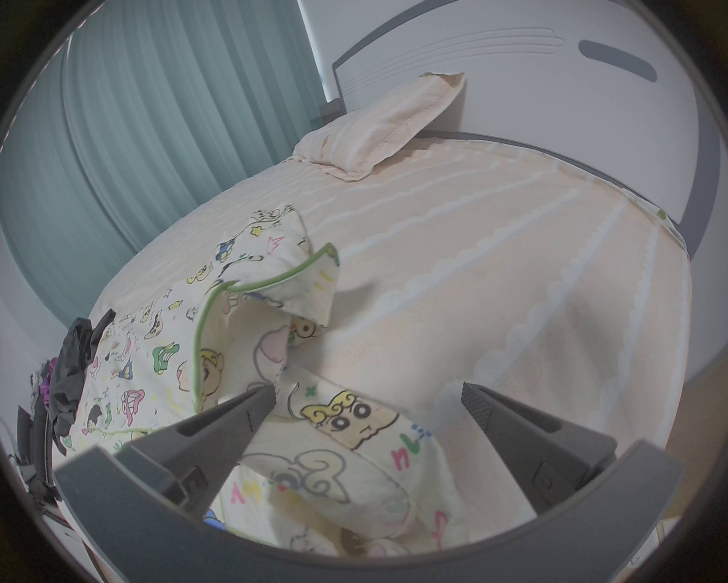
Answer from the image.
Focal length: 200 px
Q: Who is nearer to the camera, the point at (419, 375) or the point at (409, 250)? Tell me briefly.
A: The point at (419, 375), by the look of it.
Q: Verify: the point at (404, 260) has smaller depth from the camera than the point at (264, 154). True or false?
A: true
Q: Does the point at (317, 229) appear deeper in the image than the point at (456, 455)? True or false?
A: true
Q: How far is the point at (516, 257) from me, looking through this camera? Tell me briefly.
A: It's 14.8 centimetres away.
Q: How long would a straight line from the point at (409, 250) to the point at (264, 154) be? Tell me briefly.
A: Best guess: 149.2 centimetres.
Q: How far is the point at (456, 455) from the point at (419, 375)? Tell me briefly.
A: 4.8 centimetres or so.
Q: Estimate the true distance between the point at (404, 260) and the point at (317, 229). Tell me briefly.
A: Close to 13.1 centimetres.
